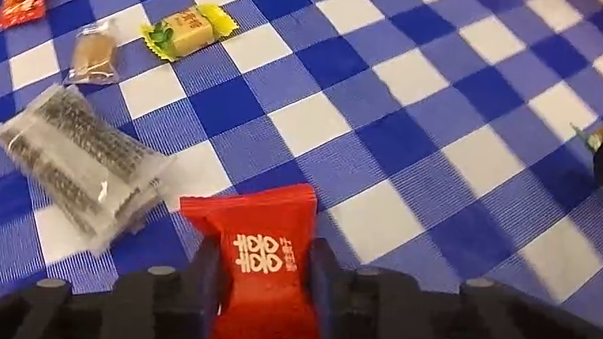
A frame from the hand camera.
1. Sliding the camera sideways to get the yellow-and-green wrapped candy at (x=187, y=30) out of the shot quickest, which way should it move, right or left?
Right
2. For a viewer looking at a mirror reflection of this photo, which item sits on the left-hand side, the yellow-and-green wrapped candy at (x=187, y=30) or the small red sachet at (x=28, y=5)?
The yellow-and-green wrapped candy
